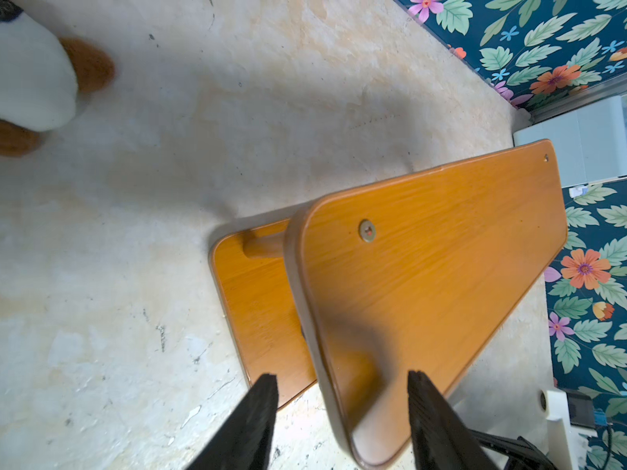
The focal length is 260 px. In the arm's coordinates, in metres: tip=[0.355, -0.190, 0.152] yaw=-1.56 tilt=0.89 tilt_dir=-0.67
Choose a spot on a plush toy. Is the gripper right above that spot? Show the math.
Plush toy: pixel (39, 69)
Spot straight below the gripper: (347, 384)
Offset right in the picture ≈ -0.114 m
Offset up in the picture ≈ 0.135 m
Picture right, in the arm's axes = (cos(yaw), sin(yaw)) = (cos(-1.56), sin(-1.56)) = (0.011, -1.000)
Picture up, in the arm's axes = (-sin(yaw), cos(yaw)) = (1.000, 0.011)
Move = offset right * picture right + offset up * picture up = -0.114 * (0.011, -1.000) + 0.135 * (1.000, 0.011) = (0.134, 0.115) m
Goal = tip + move = (0.355, -0.190) + (0.134, 0.115) = (0.489, -0.075) m
Length of the move = sqrt(0.134^2 + 0.115^2) = 0.177 m
Lined up (within 0.02 m)? 0.177 >= 0.02, so no
